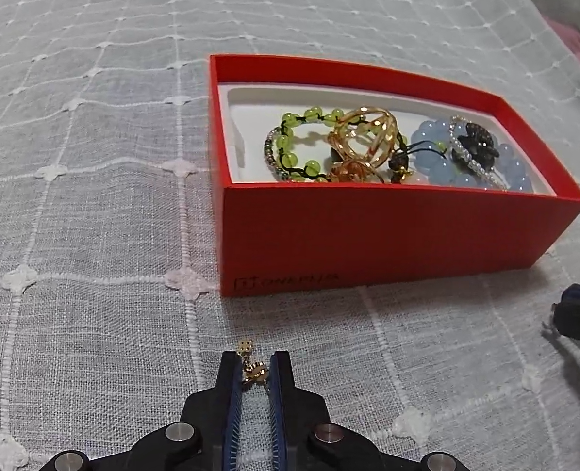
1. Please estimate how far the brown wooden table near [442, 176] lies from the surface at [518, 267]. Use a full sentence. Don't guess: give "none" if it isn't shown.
none
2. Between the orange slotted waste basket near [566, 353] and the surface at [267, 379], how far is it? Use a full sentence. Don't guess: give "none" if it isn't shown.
none
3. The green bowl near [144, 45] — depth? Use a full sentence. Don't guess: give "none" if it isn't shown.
none
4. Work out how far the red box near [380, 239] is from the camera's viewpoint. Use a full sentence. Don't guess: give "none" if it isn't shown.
The distance between the camera and the red box near [380, 239] comes out to 119mm.
